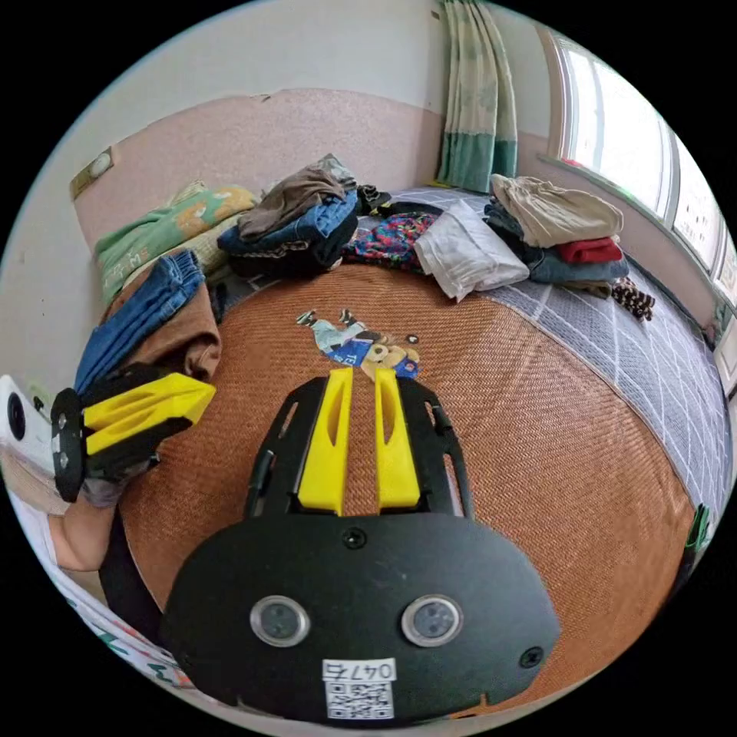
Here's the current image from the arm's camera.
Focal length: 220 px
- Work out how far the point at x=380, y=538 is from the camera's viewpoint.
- In camera coordinates, the point at x=380, y=538 has a depth of 1.8 in.
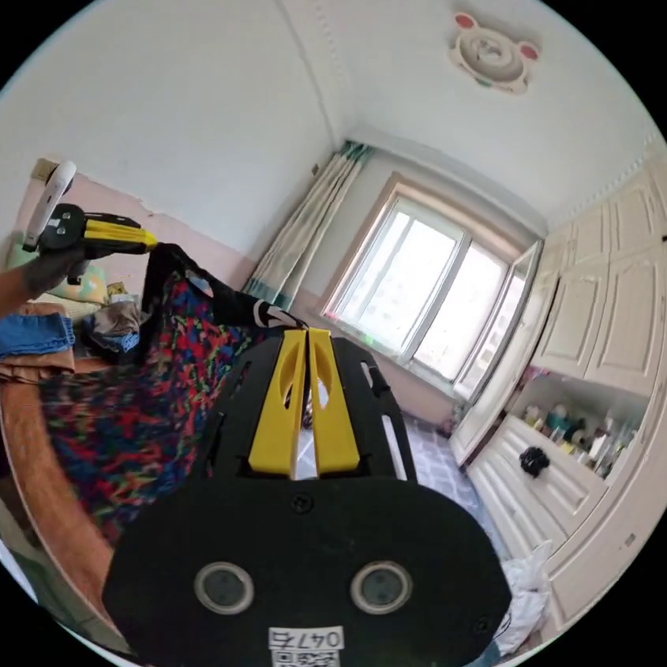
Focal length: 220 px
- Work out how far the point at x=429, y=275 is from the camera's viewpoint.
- In camera coordinates, the point at x=429, y=275 has a depth of 111.9 in.
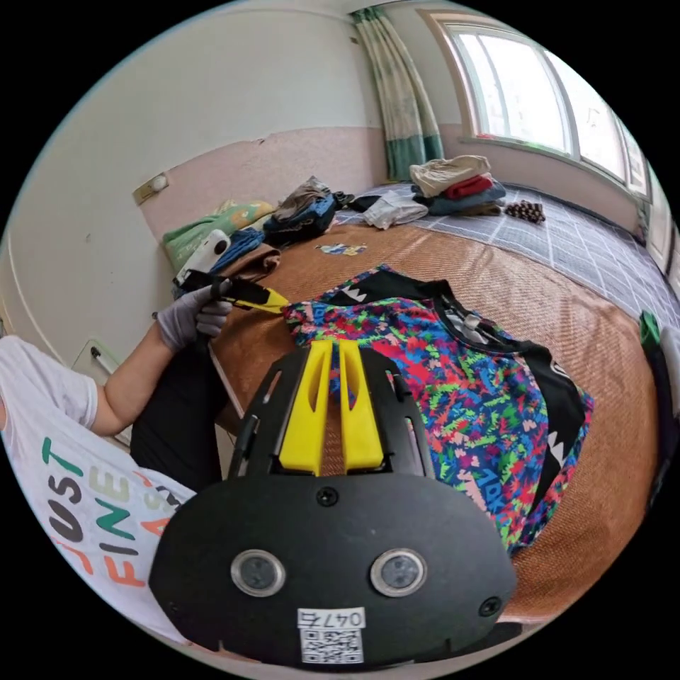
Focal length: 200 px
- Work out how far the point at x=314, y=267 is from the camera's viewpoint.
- In camera coordinates, the point at x=314, y=267 has a depth of 25.0 in.
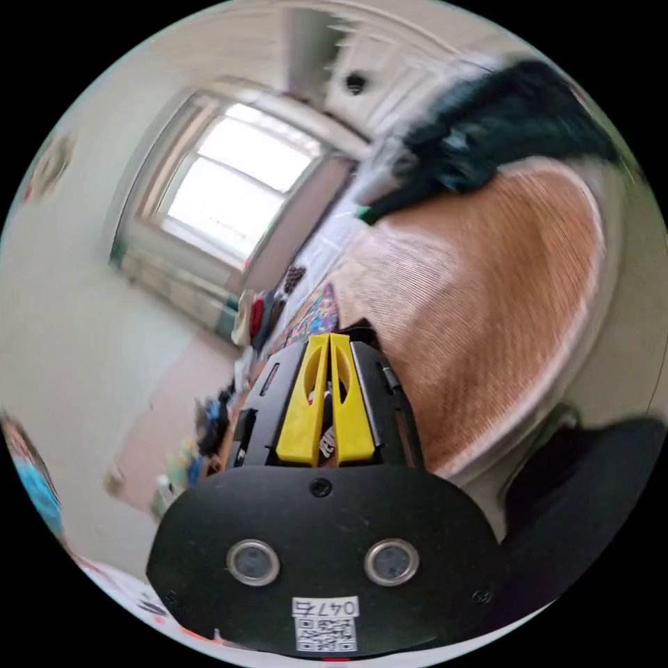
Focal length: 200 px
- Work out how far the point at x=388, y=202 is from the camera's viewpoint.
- In camera coordinates, the point at x=388, y=202 has a depth of 18.1 in.
